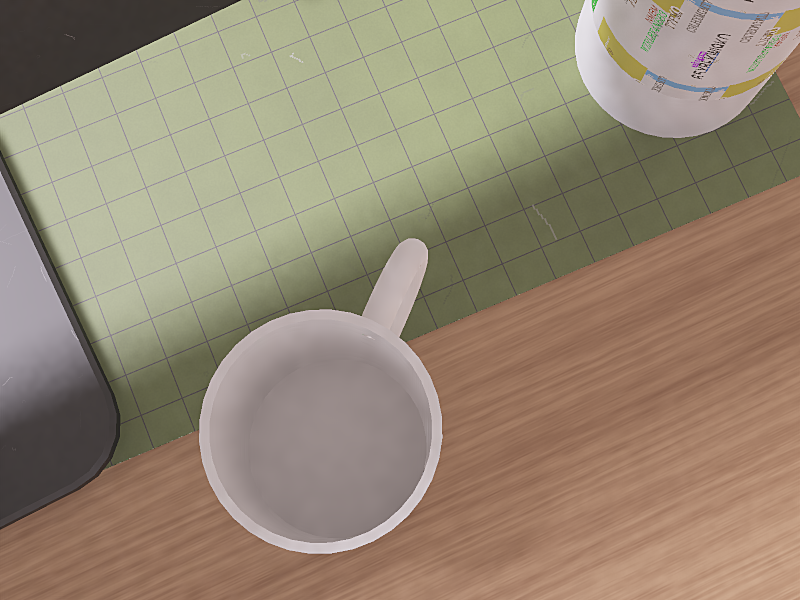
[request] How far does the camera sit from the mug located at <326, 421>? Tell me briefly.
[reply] 417 millimetres from the camera.
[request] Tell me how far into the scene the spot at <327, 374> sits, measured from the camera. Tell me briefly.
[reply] That's 420 millimetres.
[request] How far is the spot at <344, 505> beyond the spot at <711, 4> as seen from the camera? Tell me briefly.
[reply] Roughly 77 millimetres farther from the camera.
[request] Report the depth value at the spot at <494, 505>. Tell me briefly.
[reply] Close to 416 millimetres.
